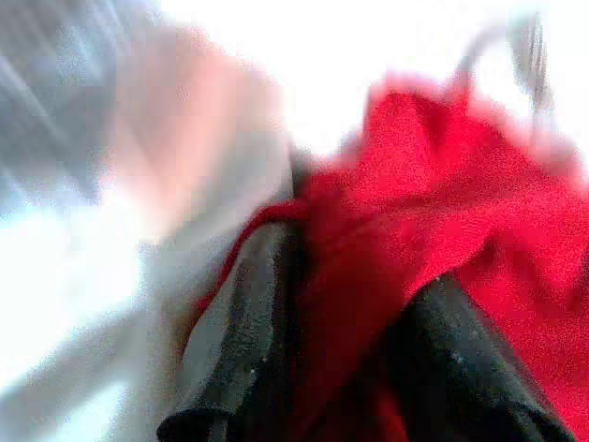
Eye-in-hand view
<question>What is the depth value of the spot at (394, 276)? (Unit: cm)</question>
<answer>6.3 centimeters</answer>
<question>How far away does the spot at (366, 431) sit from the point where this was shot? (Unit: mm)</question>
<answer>69 millimeters</answer>
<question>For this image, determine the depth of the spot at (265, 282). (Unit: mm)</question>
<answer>66 millimeters</answer>
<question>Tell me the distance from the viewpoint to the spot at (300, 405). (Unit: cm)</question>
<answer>6.6 centimeters</answer>
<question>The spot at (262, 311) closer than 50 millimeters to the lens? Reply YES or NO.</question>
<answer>NO</answer>
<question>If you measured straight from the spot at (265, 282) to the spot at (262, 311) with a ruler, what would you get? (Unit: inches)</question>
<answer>0.2 inches</answer>
